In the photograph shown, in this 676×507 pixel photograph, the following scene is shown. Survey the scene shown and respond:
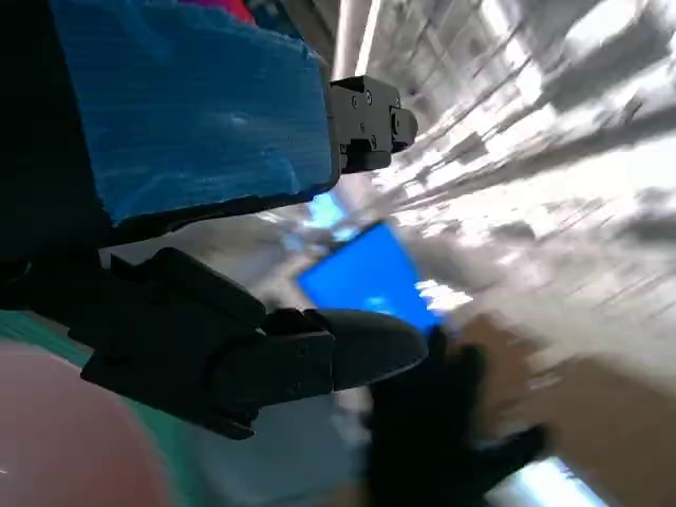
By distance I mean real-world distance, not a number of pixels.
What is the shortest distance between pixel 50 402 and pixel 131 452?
70 mm

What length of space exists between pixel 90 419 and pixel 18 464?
0.050 m

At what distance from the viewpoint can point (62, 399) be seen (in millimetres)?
282

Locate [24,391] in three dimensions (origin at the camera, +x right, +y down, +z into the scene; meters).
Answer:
(-0.202, 0.087, 0.265)

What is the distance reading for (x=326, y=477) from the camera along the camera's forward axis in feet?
3.551

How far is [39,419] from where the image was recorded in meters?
0.278

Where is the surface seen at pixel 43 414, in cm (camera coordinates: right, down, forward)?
(-19.9, 10.7, 27.8)

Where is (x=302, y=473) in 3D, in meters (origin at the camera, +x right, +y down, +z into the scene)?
(-0.088, 0.562, 1.063)

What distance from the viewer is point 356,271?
58.71 inches

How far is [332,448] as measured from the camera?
44.00 inches

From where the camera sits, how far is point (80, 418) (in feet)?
0.960

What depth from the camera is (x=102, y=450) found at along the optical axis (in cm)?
30.1

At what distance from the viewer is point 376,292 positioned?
150.8 cm

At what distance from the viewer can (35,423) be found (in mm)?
276
